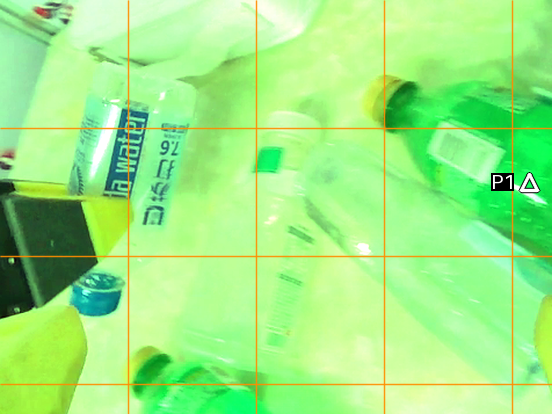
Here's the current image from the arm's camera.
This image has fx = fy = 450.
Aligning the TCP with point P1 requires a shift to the right.
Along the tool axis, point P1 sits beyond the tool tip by 9 cm.
